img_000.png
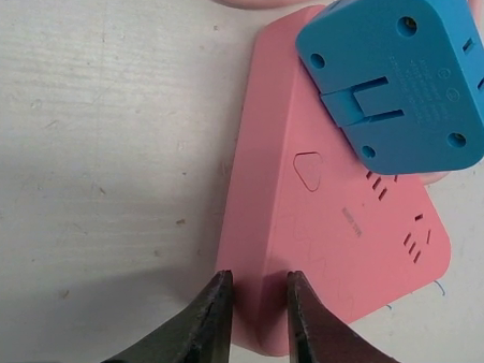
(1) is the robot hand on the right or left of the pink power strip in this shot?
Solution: left
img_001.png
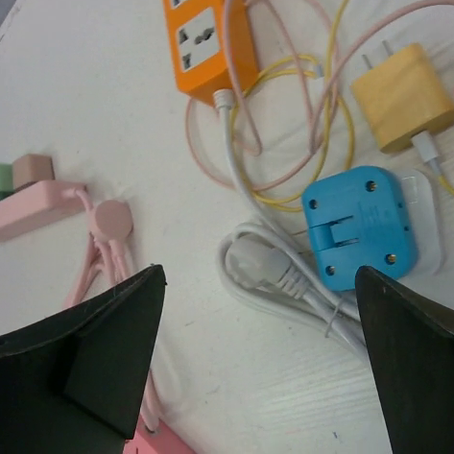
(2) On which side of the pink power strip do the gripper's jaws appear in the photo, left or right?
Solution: right
